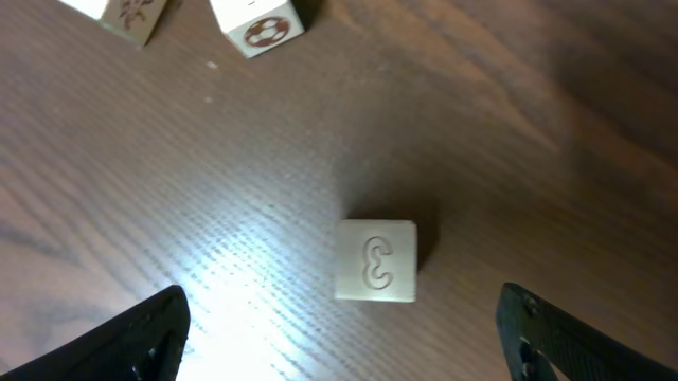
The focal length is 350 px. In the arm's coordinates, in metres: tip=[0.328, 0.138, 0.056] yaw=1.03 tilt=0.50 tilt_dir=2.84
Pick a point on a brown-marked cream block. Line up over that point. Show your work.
Brown-marked cream block: at (375, 245)
Where the gripper would land: (348, 284)
Gap right in the picture ≈ 0.010 m
Gap up in the picture ≈ 0.015 m
Picture right, in the arm's axes = (cos(yaw), sin(yaw)) = (cos(1.03), sin(1.03)) = (0.515, 0.857)
Picture up, in the arm's axes = (-sin(yaw), cos(yaw)) = (-0.857, 0.515)
Move = gap right × picture right + gap up × picture up = 0.010 × (0.515, 0.857) + 0.015 × (-0.857, 0.515) = (-0.008, 0.016) m
Target = tip + move = (0.328, 0.138) + (-0.008, 0.016) = (0.320, 0.154) m
Distance to move = √((-0.008)² + 0.016²) = 0.018 m
Already lined up (within 0.02 m)? 0.018 < 0.02, so yes
